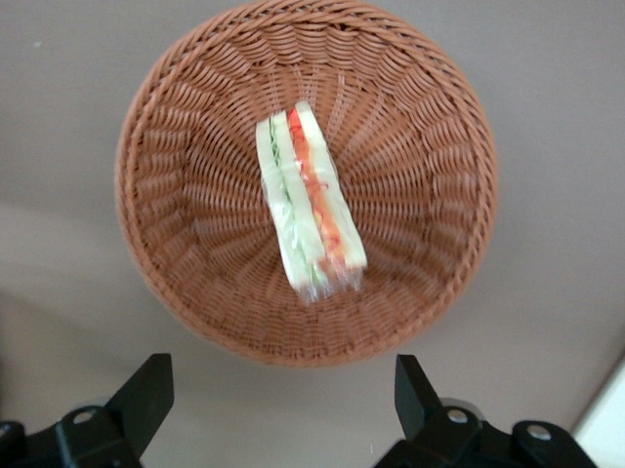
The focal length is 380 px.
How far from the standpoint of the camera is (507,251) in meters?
0.35

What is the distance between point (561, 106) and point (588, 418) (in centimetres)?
33.4

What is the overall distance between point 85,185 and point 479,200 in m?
0.35

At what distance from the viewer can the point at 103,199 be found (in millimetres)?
356

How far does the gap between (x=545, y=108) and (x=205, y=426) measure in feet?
1.57

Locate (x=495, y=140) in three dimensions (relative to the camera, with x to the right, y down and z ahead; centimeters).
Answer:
(15.3, -8.4, 32.0)

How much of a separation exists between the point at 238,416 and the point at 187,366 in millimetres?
87

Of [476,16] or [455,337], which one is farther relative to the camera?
[455,337]

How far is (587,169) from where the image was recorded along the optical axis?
1.065 ft

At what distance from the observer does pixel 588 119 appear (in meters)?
0.31

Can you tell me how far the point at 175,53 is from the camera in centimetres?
25.6

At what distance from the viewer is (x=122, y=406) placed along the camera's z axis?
4.40 inches

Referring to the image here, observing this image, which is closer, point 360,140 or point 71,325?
point 360,140

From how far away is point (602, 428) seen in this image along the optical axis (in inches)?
16.25

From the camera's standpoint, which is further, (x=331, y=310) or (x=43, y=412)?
(x=43, y=412)

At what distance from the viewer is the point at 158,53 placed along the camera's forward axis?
312 mm

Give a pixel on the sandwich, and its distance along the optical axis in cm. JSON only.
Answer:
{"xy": [311, 201], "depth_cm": 24.6}

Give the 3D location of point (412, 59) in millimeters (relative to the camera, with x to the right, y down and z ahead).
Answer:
(67, -123, 259)
